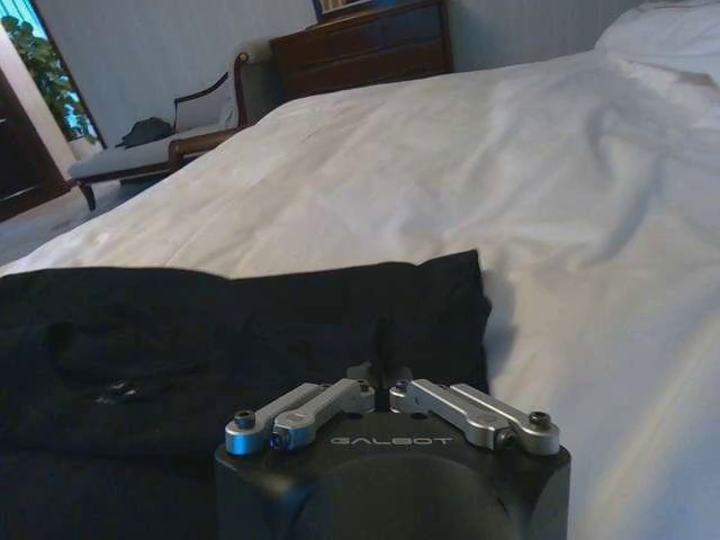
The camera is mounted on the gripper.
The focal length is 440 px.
please estimate depth for the spot at (59, 113) 4770 mm.
Tell me how much more distant the spot at (342, 21) is than the spot at (647, 361). 2484 mm.
Next: the spot at (568, 59) or the spot at (483, 308), which is closer to the camera? The spot at (483, 308).
How much greater is the camera distance to the spot at (379, 108) than to the spot at (451, 226)? 614 mm.
How far is the spot at (379, 108) away from the spot at (568, 59)? 655 mm.
